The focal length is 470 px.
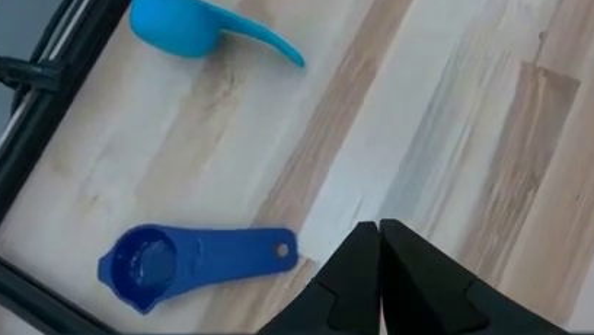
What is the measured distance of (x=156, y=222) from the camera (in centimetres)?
35.9

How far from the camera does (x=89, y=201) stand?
379 mm

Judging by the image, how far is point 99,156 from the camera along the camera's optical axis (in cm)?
38.6

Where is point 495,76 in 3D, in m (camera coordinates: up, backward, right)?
(0.064, -0.318, 0.139)

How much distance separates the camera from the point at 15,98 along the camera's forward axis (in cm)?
40.0

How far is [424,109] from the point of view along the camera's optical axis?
326 millimetres

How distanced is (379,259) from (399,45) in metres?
0.287

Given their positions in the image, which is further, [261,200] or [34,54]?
[34,54]

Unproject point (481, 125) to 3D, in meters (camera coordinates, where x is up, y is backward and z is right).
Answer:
(0.028, -0.312, 0.126)

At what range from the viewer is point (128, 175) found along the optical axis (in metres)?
0.375

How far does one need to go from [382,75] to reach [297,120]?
0.230ft

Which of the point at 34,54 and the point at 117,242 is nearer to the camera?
the point at 117,242

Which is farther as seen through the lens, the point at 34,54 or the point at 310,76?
the point at 34,54

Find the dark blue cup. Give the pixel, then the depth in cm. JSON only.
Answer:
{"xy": [162, 262], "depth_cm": 33.8}

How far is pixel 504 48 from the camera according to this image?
32.0 centimetres

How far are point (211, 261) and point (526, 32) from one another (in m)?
0.269

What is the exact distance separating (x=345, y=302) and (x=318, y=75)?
0.301m

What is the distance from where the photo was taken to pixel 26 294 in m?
0.355
